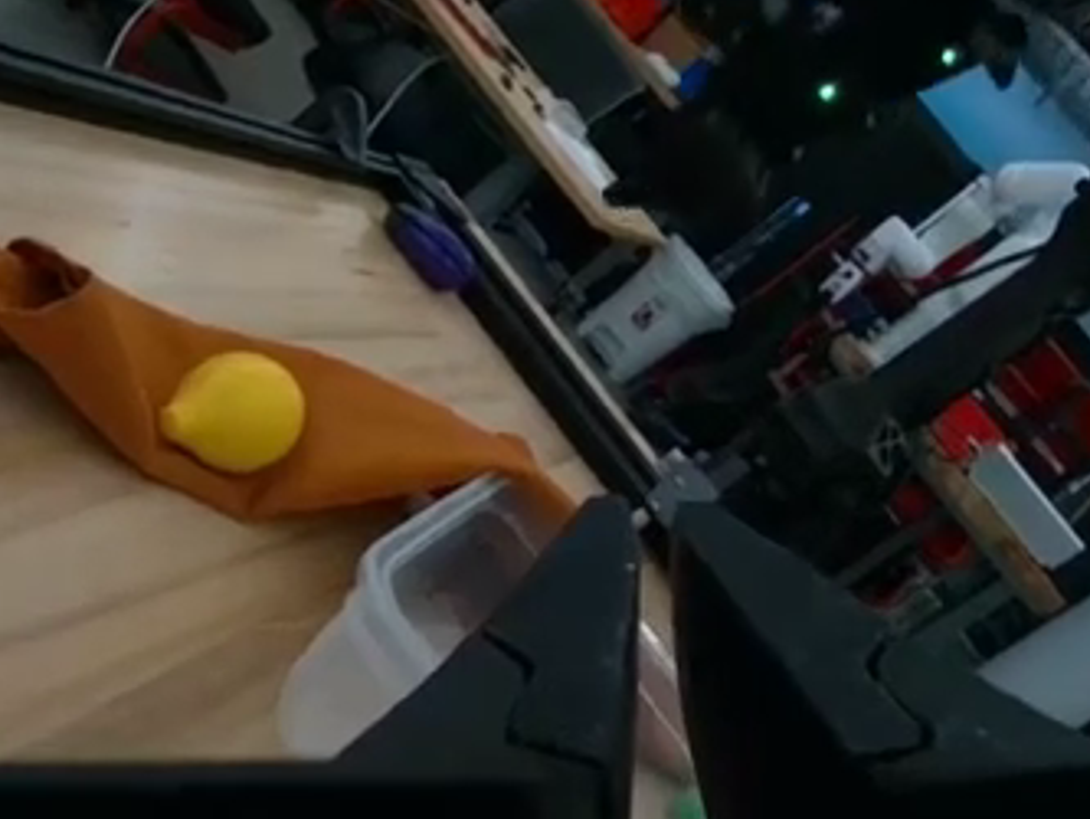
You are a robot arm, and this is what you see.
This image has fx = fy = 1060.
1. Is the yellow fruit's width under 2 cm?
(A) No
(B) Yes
A
